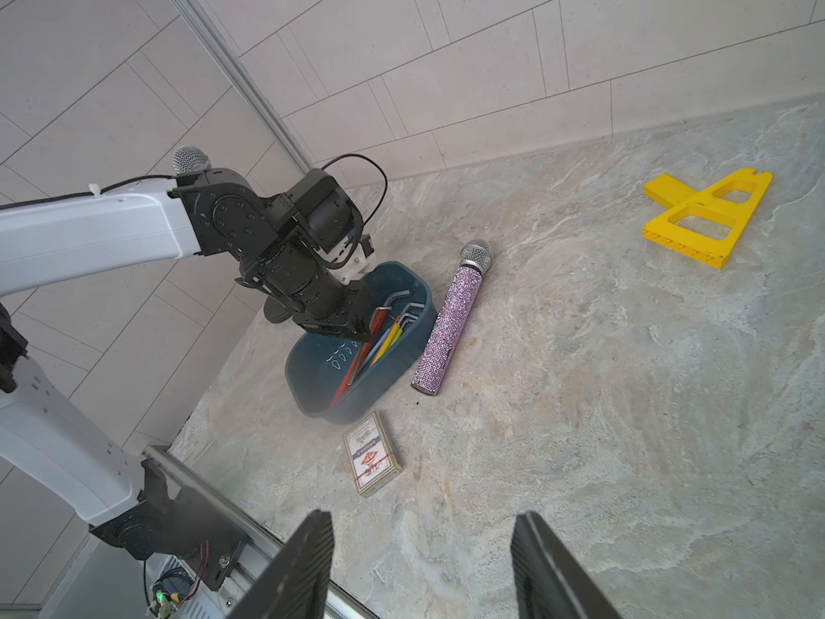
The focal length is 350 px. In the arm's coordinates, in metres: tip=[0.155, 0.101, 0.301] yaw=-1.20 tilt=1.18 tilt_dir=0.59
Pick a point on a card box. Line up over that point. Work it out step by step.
Card box: pixel (372, 453)
Spot straight below the gripper: (575, 587)
Offset right in the picture ≈ -0.215 m
Offset up in the picture ≈ 0.134 m
Picture right, in the arm's axes = (cos(yaw), sin(yaw)) = (cos(-1.20), sin(-1.20)) = (0.362, -0.932)
Picture up, in the arm's axes = (-sin(yaw), cos(yaw)) = (0.932, 0.362)
Move = offset right × picture right + offset up × picture up = -0.215 × (0.362, -0.932) + 0.134 × (0.932, 0.362) = (0.047, 0.249) m
New position = tip + move = (0.155, 0.101) + (0.047, 0.249) = (0.202, 0.350) m
Distance to move = √(0.047² + 0.249²) = 0.253 m
Lined up before moving (within 0.02 m)? 0.253 ≥ 0.02, so no
